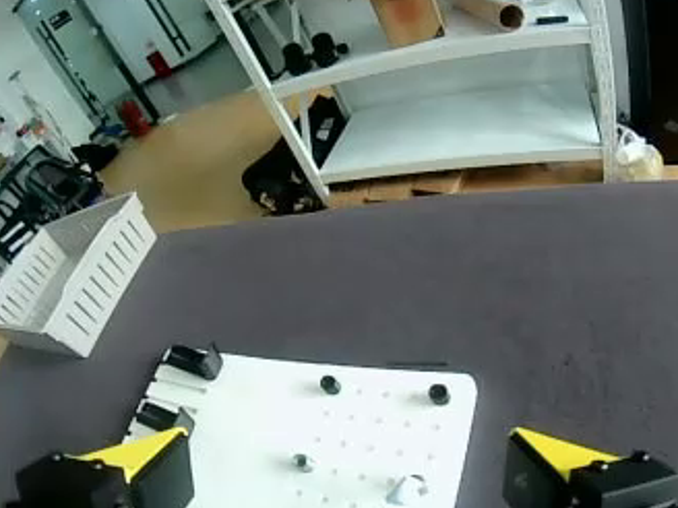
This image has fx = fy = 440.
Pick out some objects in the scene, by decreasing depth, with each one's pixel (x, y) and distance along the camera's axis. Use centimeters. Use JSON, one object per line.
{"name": "cardboard box", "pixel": [445, 182], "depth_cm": 158.1}
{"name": "white metal shelf", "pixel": [528, 124], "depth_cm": 144.1}
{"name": "white metal shelf", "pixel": [466, 36], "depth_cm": 112.0}

